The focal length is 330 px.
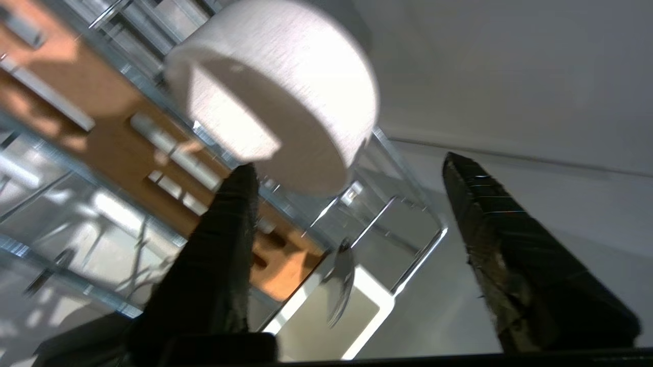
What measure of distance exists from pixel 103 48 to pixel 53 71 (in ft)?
0.076

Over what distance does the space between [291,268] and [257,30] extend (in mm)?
135

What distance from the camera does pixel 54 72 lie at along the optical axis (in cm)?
14.9

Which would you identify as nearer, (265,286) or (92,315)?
(265,286)

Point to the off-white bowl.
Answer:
(286, 97)

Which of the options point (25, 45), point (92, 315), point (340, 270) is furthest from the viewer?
point (92, 315)

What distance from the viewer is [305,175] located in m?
0.185

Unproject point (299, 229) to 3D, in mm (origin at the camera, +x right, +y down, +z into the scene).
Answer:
(-15, 27, 208)

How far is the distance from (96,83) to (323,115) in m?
0.107

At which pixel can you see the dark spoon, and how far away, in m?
[341,281], 0.198 m

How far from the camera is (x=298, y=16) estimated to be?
0.506 ft

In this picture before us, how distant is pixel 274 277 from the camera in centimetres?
20.5

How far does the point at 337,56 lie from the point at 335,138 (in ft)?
0.125

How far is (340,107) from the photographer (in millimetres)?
149

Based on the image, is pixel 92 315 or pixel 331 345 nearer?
pixel 331 345

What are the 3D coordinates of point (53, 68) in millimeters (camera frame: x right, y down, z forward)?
(-120, -52, 149)

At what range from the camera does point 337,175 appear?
170 millimetres

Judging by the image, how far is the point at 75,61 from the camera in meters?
0.151

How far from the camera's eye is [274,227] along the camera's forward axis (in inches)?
7.91
